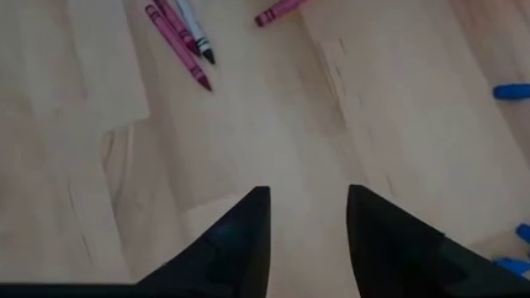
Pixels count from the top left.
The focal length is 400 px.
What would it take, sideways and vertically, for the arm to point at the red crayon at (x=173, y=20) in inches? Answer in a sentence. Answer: In the plane normal to the approach direction, the tool must move to align with the red crayon at (x=173, y=20) by 3.5 in left and 1.1 in up.
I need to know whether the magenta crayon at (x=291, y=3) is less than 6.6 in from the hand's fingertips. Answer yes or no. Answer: no
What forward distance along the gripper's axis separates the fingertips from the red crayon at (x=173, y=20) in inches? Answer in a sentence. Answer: Projected onto the approach axis, the distance from the fingertips to the red crayon at (x=173, y=20) comes to 9.5 in.
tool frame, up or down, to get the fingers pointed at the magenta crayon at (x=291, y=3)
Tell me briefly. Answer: Shift up.
